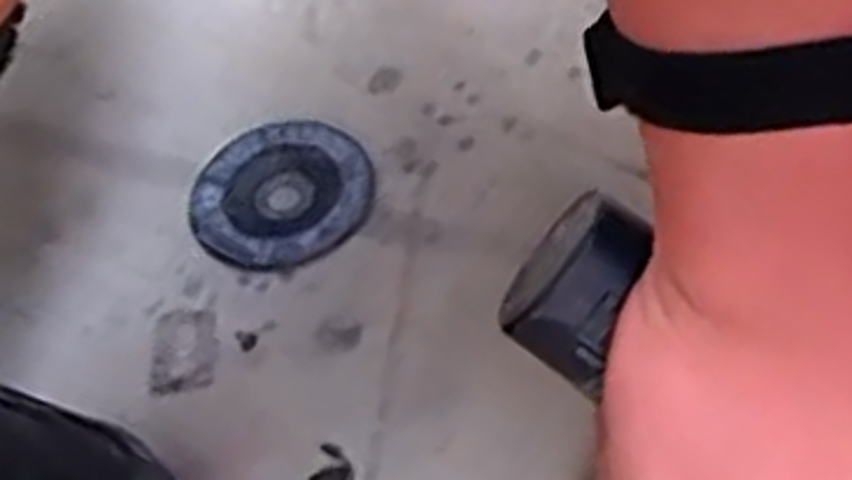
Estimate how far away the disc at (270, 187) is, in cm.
72.0
